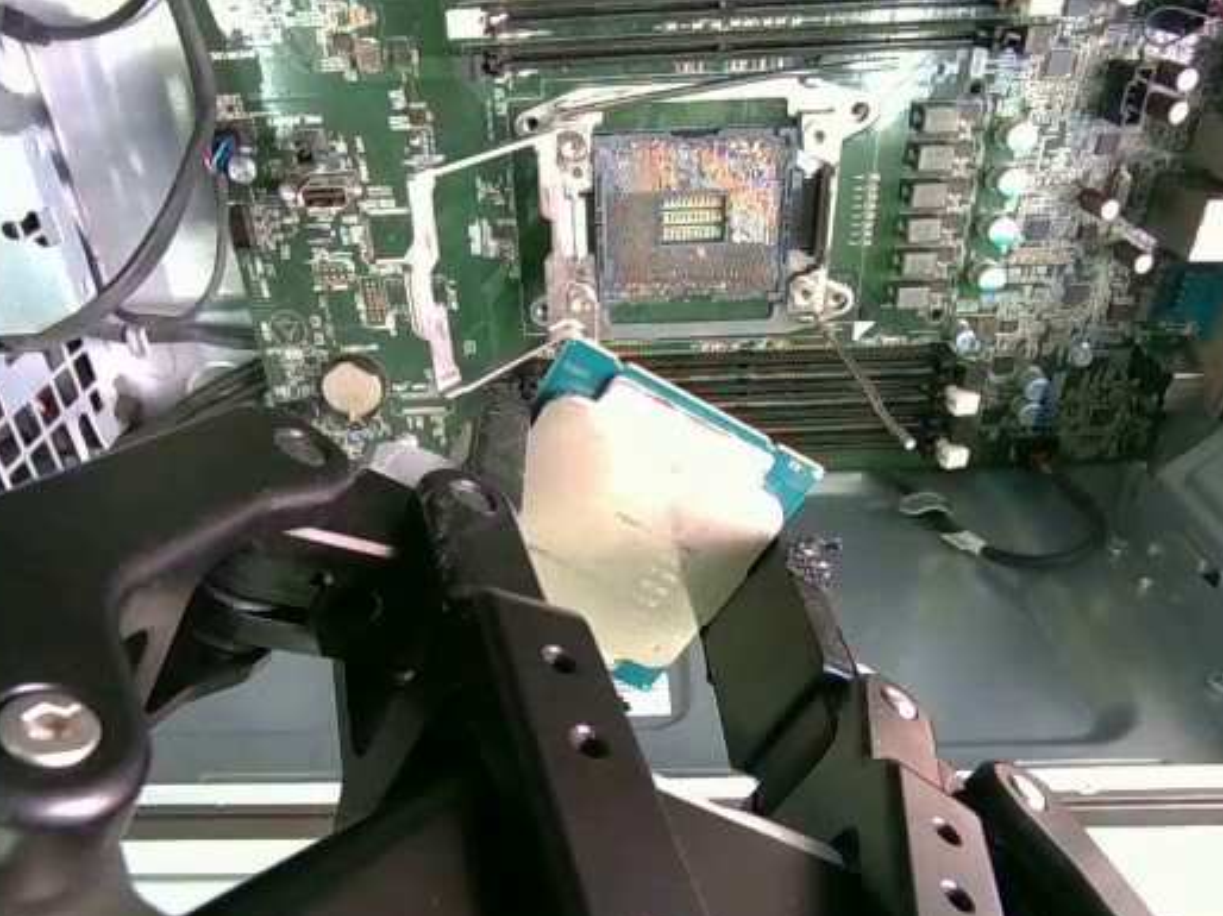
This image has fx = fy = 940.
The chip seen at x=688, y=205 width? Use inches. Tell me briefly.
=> I'd estimate 2.2 in.
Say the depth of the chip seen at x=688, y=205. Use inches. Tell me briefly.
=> Looks like 11.1 in.
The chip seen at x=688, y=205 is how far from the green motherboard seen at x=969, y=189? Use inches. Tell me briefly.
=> Straight line: 3.3 in.
